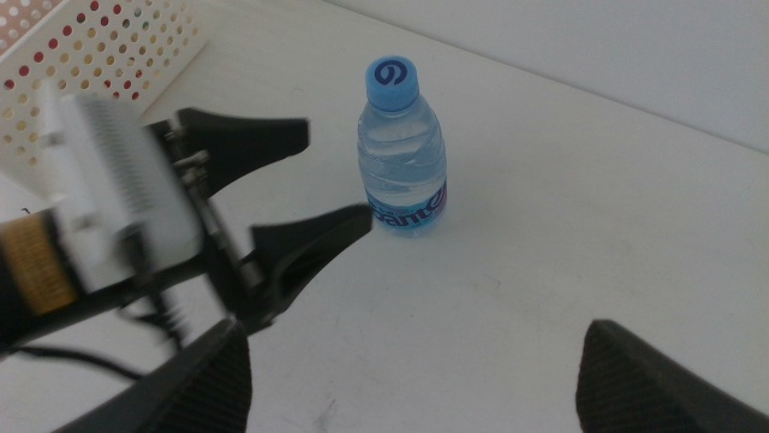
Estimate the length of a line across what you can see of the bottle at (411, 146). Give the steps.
Actual span ≈ 5.7 cm
Endpoints: (358, 146), (443, 146)
Span in the image = 443 − 358 = 85 px
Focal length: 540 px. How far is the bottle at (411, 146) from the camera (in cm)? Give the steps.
Distance = focal length × actual span / span in the image = 540 × 5.7 / 85 = 36.2 cm
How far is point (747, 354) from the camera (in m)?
0.388
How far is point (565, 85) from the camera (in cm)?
52.7
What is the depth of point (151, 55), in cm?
52.5
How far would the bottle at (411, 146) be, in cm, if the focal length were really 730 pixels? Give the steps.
Distance = focal length × actual span / span in the image = 730 × 5.7 / 85 = 49.0 cm
